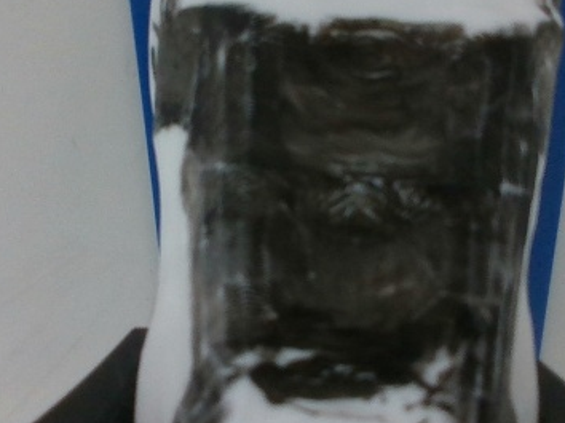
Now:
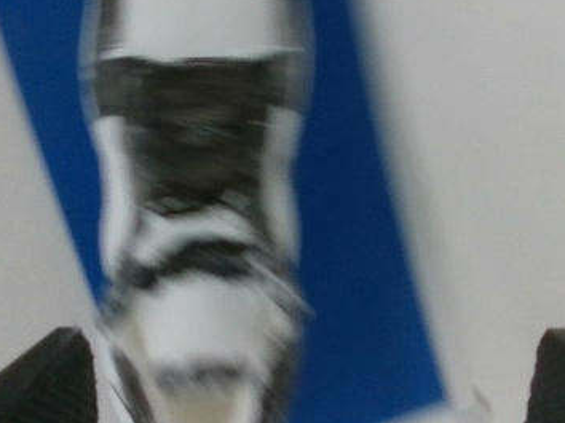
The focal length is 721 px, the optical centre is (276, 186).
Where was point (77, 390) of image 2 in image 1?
on the gripper
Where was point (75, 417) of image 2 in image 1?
on the gripper
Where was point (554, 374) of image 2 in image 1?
on the gripper
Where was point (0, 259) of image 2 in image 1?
[64, 221]
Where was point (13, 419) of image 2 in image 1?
on the gripper
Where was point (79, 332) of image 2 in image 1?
on the gripper
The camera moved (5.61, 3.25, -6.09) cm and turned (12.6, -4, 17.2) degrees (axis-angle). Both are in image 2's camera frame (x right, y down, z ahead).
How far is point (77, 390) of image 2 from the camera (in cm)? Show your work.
In image 1: it moves with the camera, so can't triangulate
Depth ≈ 10.5 cm
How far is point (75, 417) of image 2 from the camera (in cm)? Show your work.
In image 1: it moves with the camera, so can't triangulate
Depth ≈ 10.6 cm
